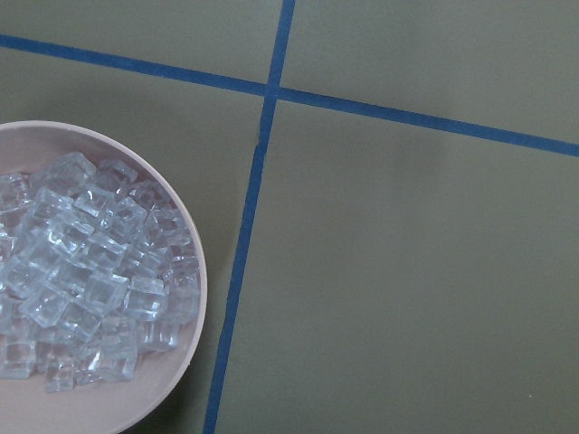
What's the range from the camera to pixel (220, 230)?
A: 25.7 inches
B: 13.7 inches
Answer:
B: 13.7 inches
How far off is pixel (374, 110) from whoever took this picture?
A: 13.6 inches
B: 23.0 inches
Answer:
A: 13.6 inches
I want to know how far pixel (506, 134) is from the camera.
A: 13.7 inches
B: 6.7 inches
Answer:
A: 13.7 inches
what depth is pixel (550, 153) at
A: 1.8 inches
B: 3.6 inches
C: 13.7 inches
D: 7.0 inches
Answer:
C: 13.7 inches
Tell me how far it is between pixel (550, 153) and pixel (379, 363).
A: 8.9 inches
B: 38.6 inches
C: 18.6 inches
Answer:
A: 8.9 inches
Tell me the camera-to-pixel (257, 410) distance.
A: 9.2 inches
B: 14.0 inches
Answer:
B: 14.0 inches
